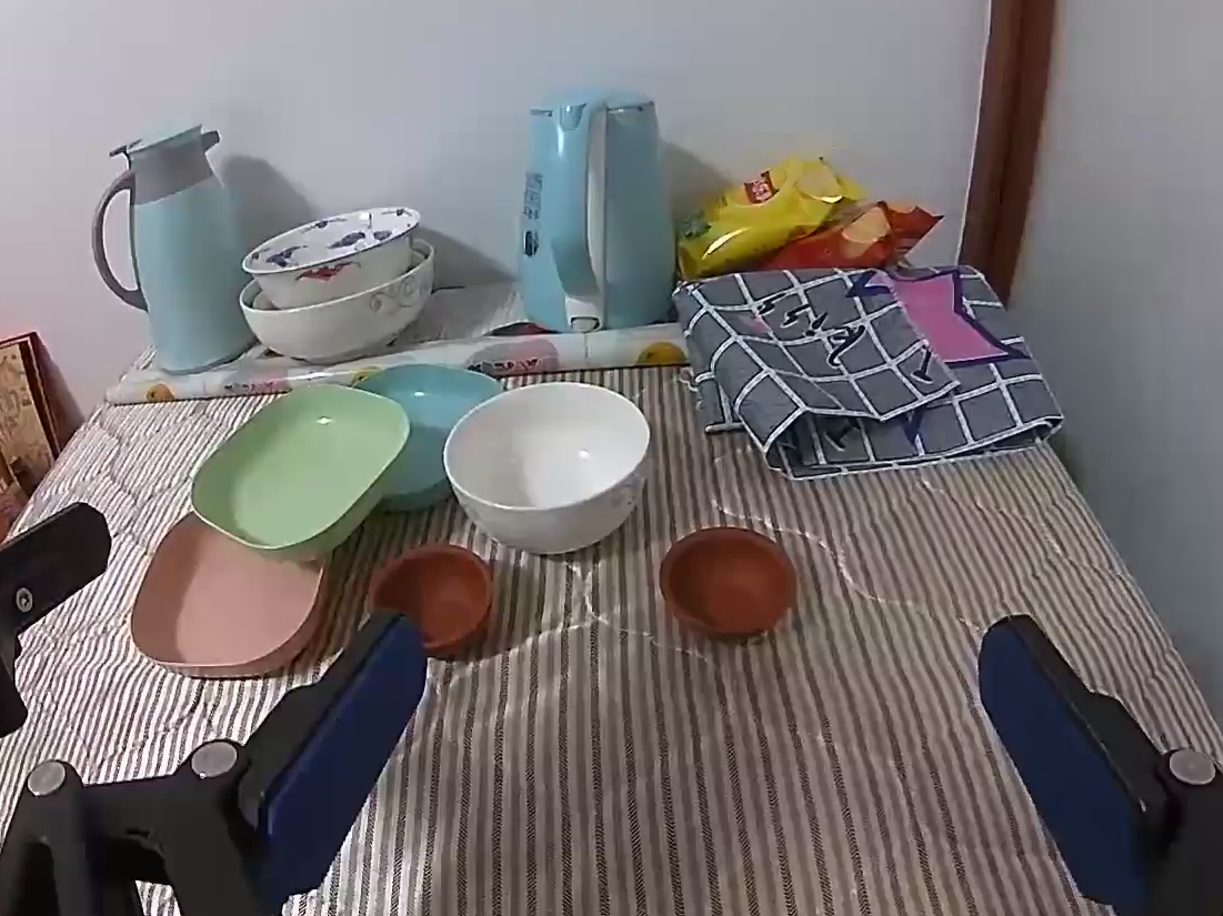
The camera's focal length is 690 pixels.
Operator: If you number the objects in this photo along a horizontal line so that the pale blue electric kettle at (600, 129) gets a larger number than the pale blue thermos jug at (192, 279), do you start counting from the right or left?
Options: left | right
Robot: left
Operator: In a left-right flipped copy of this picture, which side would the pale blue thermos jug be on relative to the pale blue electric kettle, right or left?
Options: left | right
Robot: right
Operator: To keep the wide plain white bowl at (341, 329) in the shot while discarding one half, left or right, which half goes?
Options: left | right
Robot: right
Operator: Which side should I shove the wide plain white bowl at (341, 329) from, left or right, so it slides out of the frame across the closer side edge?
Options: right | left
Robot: right
